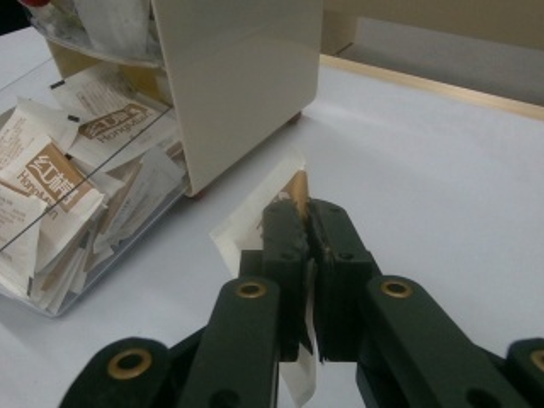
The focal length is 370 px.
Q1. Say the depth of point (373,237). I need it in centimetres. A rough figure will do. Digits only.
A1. 24

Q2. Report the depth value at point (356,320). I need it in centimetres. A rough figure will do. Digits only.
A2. 8

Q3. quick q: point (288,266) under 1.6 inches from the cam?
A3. No.

